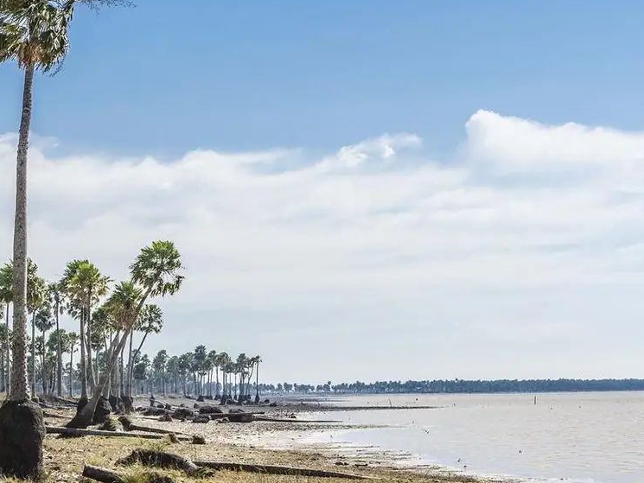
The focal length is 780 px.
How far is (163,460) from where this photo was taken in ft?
74.6

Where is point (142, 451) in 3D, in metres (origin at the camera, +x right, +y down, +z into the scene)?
(-5.30, 6.19, 22.89)

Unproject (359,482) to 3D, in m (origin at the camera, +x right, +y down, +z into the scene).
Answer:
(1.23, 8.03, 25.97)

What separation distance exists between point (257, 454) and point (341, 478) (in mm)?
9856

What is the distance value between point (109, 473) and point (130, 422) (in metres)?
29.9

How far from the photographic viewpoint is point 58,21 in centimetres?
2230

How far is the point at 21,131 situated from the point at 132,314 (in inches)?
1839

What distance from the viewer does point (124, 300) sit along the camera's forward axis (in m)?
67.4

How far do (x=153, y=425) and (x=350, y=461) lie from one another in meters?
29.4

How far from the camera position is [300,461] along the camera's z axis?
33.7m

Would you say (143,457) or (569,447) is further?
(569,447)

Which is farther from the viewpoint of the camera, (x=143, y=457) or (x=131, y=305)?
(x=131, y=305)

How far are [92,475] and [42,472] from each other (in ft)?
4.03

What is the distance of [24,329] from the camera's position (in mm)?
20893

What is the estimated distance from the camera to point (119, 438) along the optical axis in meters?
37.6

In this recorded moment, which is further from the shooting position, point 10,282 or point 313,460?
point 10,282

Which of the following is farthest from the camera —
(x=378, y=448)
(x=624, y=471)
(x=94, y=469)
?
(x=378, y=448)

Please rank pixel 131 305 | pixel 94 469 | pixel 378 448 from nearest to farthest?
1. pixel 94 469
2. pixel 378 448
3. pixel 131 305

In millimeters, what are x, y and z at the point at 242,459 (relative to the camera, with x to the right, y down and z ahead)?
(-3143, 8604, 30741)

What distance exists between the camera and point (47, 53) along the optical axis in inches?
874

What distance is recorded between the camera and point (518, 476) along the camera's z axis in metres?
32.5

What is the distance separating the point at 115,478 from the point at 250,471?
7.20 m

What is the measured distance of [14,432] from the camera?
18.8 m
